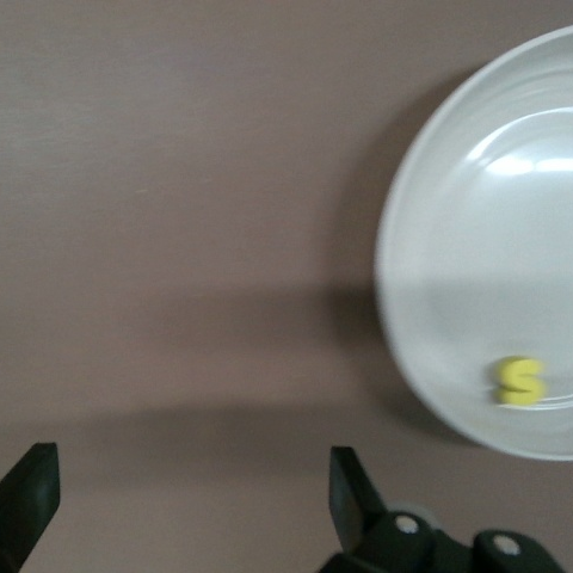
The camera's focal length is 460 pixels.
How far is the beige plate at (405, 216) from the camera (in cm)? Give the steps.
Physical size ≈ 17.5 cm
Opposite edges: (491, 62), (491, 447)
Apparent size = 447 - 62 = 385 px
Distance from the camera = focal length · physical size / apparent size = 460 · 17.5 / 385 = 20.9 cm
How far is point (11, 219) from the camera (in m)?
0.225
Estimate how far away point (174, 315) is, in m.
0.234
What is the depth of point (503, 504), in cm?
25.3
